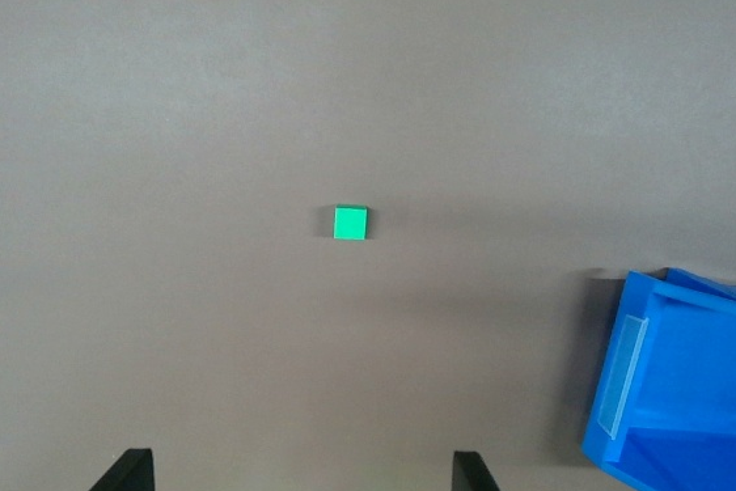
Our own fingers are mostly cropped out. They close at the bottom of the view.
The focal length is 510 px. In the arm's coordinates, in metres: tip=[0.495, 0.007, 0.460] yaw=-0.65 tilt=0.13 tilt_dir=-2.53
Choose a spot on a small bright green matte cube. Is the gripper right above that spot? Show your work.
Small bright green matte cube: pixel (351, 218)
Where the gripper would land: (343, 262)
Offset right in the image ≈ 0.010 m
Offset up in the image ≈ 0.056 m
Image right, in the arm's axes = (cos(yaw), sin(yaw)) = (cos(-0.65), sin(-0.65)) = (0.796, -0.605)
Image up, in the arm's axes = (-sin(yaw), cos(yaw)) = (0.605, 0.796)
Move = offset right · image right + offset up · image up = 0.010 · (0.796, -0.605) + 0.056 · (0.605, 0.796) = (0.042, 0.039) m
Goal = tip + move = (0.495, 0.007) + (0.042, 0.039) = (0.537, 0.046) m
Distance to move = √(0.042² + 0.039²) = 0.057 m
Lined up (within 0.02 m)? 0.057 ≥ 0.02, so no
